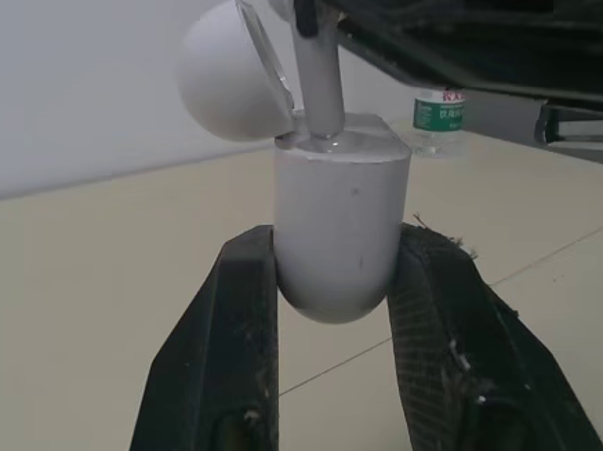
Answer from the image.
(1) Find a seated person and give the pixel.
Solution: I can't answer that: there isn't a seated person in the photo.
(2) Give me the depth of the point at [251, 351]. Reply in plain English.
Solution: The point at [251, 351] sits about 66 mm away.
